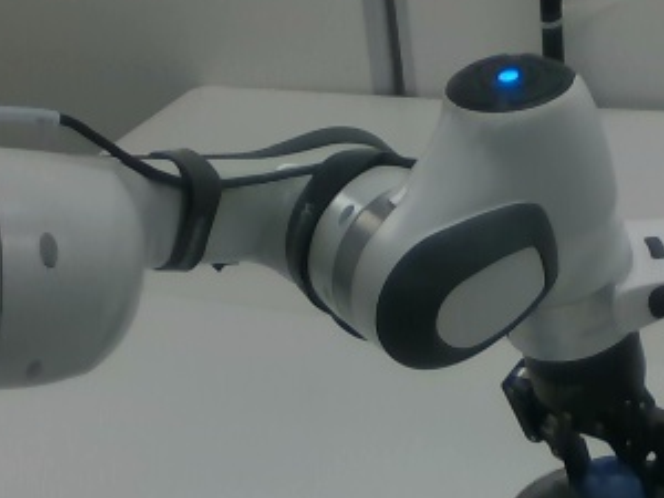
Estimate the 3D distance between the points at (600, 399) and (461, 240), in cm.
18.8
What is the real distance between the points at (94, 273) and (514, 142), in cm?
24.1
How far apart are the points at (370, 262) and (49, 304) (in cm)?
19.6
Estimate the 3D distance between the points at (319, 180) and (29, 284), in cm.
23.9
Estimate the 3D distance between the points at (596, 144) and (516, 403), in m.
0.25
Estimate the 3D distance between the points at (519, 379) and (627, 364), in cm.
10.6
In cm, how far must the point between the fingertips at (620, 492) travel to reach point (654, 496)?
4.5
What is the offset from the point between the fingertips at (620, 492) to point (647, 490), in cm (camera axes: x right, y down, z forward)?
0.9, -0.5, -4.7
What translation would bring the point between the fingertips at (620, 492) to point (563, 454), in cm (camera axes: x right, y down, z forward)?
-4.3, -2.7, -1.2
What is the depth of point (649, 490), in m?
0.91
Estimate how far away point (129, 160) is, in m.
0.70
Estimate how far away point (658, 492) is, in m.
0.91
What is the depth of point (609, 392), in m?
0.84
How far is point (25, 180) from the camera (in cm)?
57.6
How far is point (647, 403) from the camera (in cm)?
86.6
